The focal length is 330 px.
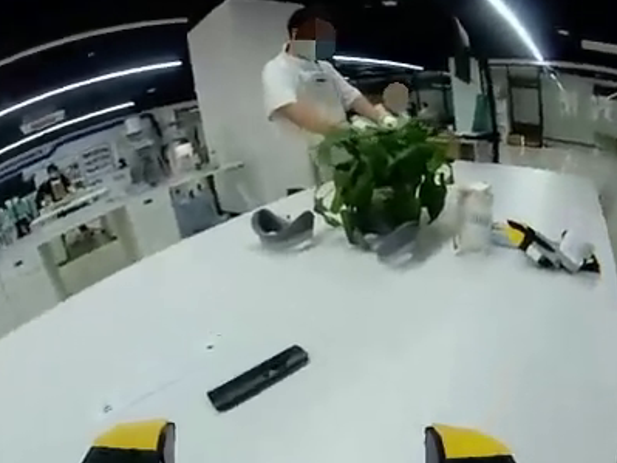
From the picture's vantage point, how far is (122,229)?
8.358 ft

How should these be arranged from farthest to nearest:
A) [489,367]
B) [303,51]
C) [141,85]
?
[141,85] → [303,51] → [489,367]

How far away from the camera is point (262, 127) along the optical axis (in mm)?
2734

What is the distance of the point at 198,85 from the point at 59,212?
6.844 ft

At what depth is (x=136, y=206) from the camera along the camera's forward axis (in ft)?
7.601

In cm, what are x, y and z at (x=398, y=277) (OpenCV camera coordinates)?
(17.1, 8.7, 60.3)

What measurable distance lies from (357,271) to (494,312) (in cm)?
28.3

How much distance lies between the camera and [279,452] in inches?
11.53

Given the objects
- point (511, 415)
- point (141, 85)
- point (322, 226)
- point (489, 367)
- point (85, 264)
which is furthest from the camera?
point (141, 85)

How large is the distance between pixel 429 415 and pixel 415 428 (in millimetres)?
24

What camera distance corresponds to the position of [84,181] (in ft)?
13.381

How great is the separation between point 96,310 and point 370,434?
2.298 feet

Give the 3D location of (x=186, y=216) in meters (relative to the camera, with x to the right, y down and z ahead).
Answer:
(-1.104, -0.155, 2.822)

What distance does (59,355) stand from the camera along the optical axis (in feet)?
1.651

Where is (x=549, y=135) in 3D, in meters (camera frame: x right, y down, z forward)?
(4.549, -1.959, 4.779)

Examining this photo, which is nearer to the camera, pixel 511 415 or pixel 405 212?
pixel 511 415

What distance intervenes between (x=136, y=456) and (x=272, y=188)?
111.80 inches

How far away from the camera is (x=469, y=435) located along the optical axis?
0.082 metres

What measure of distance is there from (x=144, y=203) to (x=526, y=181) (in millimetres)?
2511

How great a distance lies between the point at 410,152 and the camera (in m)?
0.675

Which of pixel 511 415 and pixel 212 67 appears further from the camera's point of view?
pixel 212 67

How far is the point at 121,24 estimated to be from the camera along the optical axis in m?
2.439

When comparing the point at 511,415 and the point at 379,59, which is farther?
the point at 379,59
